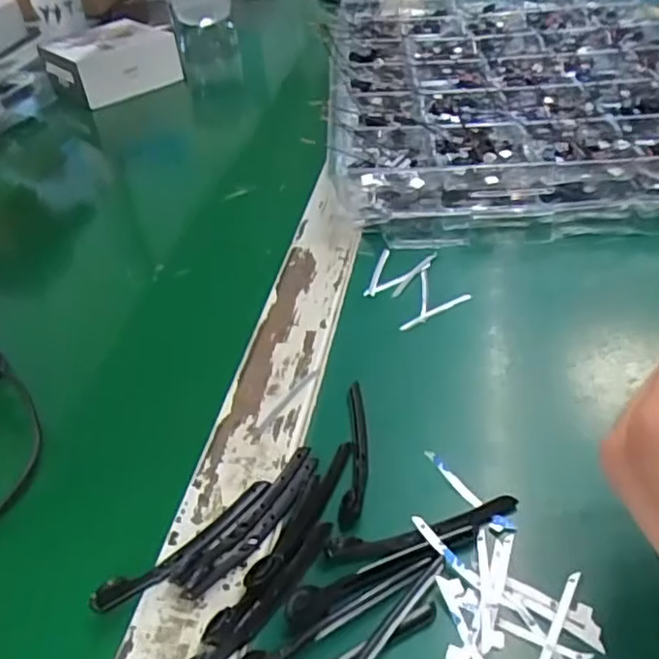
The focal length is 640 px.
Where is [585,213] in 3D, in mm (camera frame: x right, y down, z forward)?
(150, -69, 376)

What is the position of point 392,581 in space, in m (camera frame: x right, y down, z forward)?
(0.022, 0.086, 0.217)

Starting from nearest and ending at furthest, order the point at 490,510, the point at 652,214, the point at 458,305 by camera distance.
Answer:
the point at 490,510 → the point at 458,305 → the point at 652,214

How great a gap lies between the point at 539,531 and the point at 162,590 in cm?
13.5

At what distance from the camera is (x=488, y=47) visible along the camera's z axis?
1.928ft

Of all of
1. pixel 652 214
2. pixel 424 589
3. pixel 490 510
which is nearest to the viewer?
pixel 424 589

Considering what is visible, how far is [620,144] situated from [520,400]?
223 millimetres

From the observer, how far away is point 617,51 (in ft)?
1.76

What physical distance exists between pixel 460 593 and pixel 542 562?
3.3cm

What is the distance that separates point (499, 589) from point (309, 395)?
0.12m

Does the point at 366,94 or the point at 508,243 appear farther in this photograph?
the point at 366,94

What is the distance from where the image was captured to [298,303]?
34.7cm

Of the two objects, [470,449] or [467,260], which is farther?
[467,260]

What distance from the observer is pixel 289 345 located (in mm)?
320

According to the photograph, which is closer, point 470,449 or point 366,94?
point 470,449

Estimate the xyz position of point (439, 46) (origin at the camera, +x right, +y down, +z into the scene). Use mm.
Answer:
(102, -263, 596)

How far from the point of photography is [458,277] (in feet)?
1.16

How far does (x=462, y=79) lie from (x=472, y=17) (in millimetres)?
166

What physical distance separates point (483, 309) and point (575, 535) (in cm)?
13.5

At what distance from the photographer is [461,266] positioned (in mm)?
363

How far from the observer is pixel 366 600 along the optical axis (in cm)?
21.3

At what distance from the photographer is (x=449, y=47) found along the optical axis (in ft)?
1.94

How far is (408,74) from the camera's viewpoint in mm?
529
